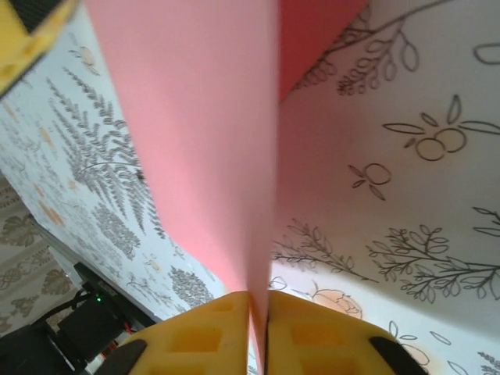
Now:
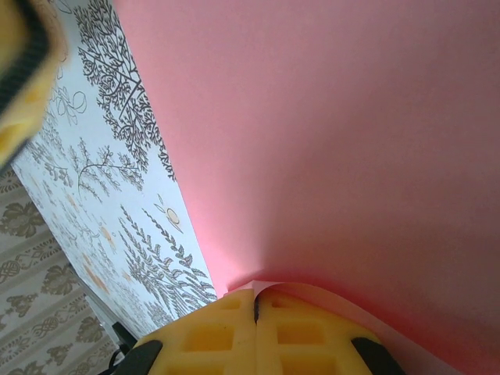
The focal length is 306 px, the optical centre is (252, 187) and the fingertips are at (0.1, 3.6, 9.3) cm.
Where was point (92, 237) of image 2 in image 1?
[35, 150]
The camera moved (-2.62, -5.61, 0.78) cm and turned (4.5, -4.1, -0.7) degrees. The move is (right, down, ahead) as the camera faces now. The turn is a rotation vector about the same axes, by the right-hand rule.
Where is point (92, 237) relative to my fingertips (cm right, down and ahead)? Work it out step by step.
In image 1: (35, 150)
Lens distortion: small
With the camera's turn undone = (35, 150) rotated by (-4.5, 4.1, 0.7) degrees = (68, 173)
Disparity in y = 173 - 237 = -64 px
Pixels from centre = 173 - 187 = -14 px
Depth = (focal length * move down - pixels from centre * move ahead) / disparity = (306 * (-5.61) - (-14) * 0.78) / (-64) = (-1716.66 - (-10.92)) / (-64) = -1705.74 / (-64) = 26.7 cm
Right of the camera = (x - centre x) * depth / focal length = (92 - 252) * 26.7 / 306 = -14.0 cm
Down from the camera = (y - centre y) * depth / focal length = (237 - 187) * 26.7 / 306 = 4.4 cm
From the fingertips = (right, down, depth) - fingertips = (-14.0, 4.4, 26.7) - (0.1, 3.6, 9.3) = (-14.1, 0.8, 17.4) cm
Is that point where the fingertips would close? no
